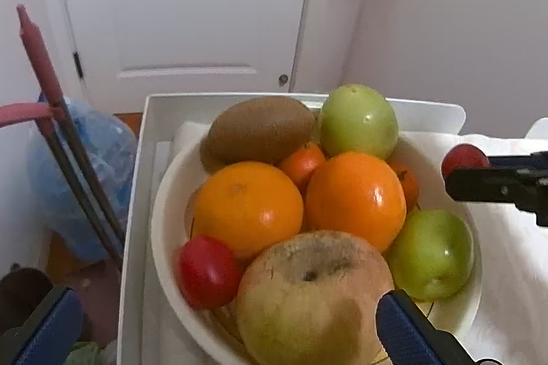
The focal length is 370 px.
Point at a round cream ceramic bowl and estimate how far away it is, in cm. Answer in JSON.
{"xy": [168, 205], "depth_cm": 19.7}
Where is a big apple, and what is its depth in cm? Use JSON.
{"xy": [309, 307], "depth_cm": 12.9}
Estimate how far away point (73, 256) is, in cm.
97.8
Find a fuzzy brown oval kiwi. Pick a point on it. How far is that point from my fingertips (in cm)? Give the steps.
Where the fingertips would meet: at (231, 283), depth ~ 13.1 cm
Fuzzy brown oval kiwi: at (261, 130), depth ~ 19.9 cm
Forward = object depth - fingertip depth = 19.9 - 13.1 = 6.8 cm
Right of the fingertips ~ 1.6 cm
Down from the fingertips ~ -6.6 cm
Distance = sqrt(forward**2 + right**2 + down**2) = sqrt(6.8**2 + 1.6**2 + (-6.6)**2) = 9.6 cm
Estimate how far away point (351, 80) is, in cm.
120.2
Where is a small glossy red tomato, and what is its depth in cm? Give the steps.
Position in the image: (208, 271)
Edges: (210, 237), (210, 310)
Span in pixels = 310 - 237 = 73 px
Actual span ~ 3.4 cm
Depth = focal length * actual span / span in pixels = 370 * 3.4 / 73 = 17.2 cm
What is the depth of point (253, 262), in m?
0.16
